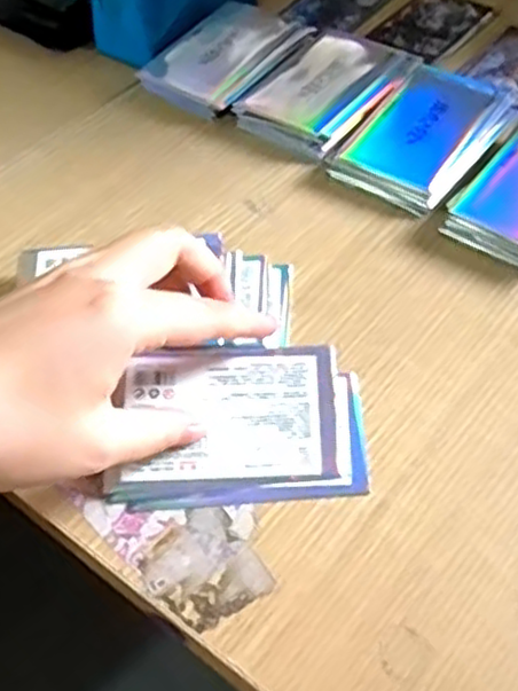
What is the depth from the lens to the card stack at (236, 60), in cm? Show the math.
Edges: (137, 76), (313, 28)
Physical size across the view: about 11.6 cm
Size in the image = sqrt((313 - 137)^2 + (76 - 28)^2) = 182 px
Focal length: about 790 px
Distance from the camera = focal length * physical size / size in the image = 790 * 11.6 / 182 = 50.4 cm
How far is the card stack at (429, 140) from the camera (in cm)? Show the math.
Edges: (482, 82), (374, 195)
Physical size across the view: about 8.7 cm
Size in the image = sqrt((482 - 374)^2 + (195 - 82)^2) = 156 px
Distance from the camera = focal length * physical size / size in the image = 790 * 8.7 / 156 = 44.1 cm
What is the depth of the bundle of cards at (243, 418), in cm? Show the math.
Edges: (101, 475), (366, 460)
Physical size across the view: about 10.9 cm
Size in the image = sqrt((366 - 101)^2 + (475 - 460)^2) = 265 px
Distance from the camera = focal length * physical size / size in the image = 790 * 10.9 / 265 = 32.5 cm
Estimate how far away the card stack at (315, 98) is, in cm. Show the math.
Edges: (238, 126), (419, 60)
Physical size across the view: about 11.4 cm
Size in the image = sqrt((419 - 238)^2 + (126 - 60)^2) = 193 px
Distance from the camera = focal length * physical size / size in the image = 790 * 11.4 / 193 = 46.7 cm
